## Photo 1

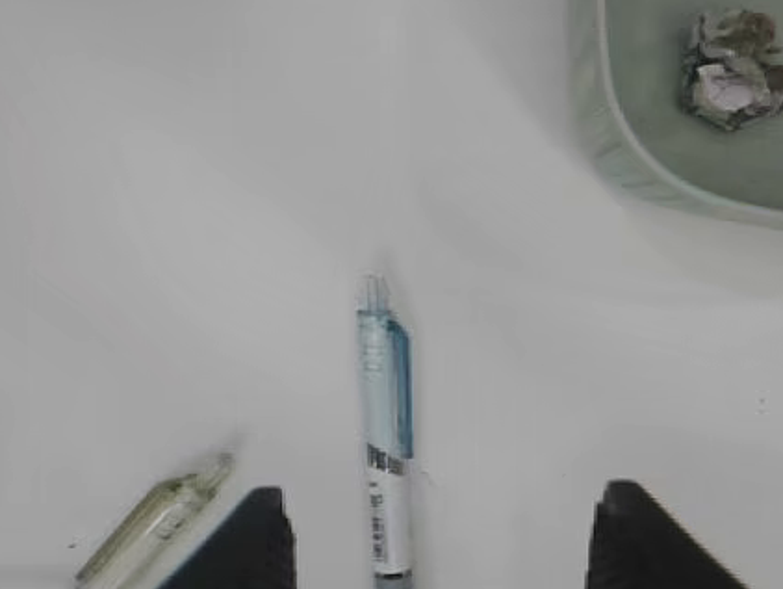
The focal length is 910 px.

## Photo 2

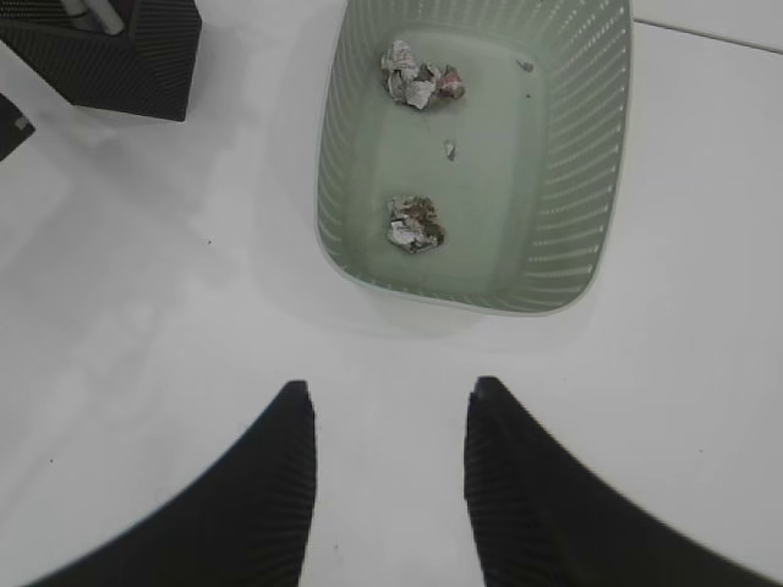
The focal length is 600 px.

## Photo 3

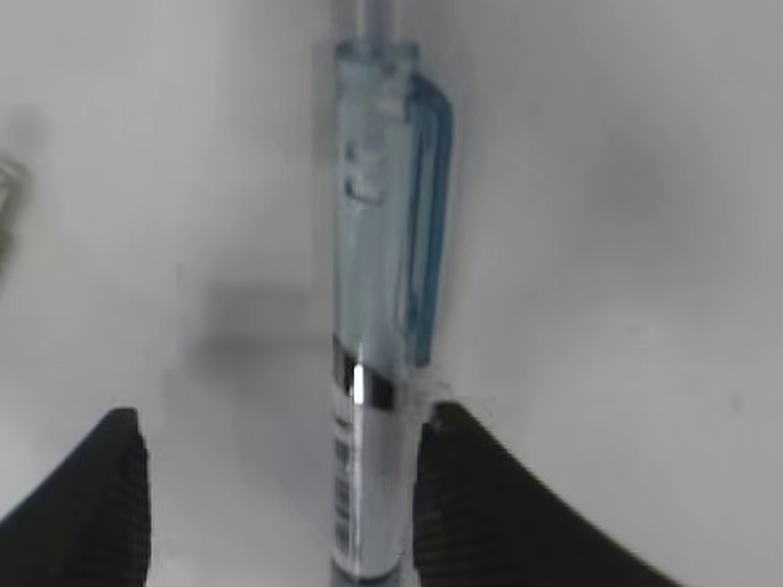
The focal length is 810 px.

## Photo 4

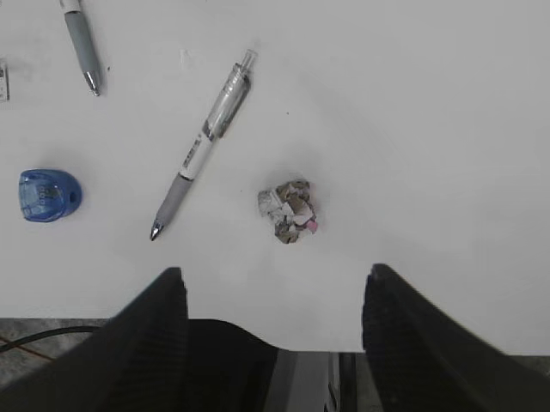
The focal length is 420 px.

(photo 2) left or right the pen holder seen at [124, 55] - Left.
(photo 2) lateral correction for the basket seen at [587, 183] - Right.
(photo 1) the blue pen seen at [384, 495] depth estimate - 11 inches.
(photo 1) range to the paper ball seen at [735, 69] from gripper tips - 8 inches.
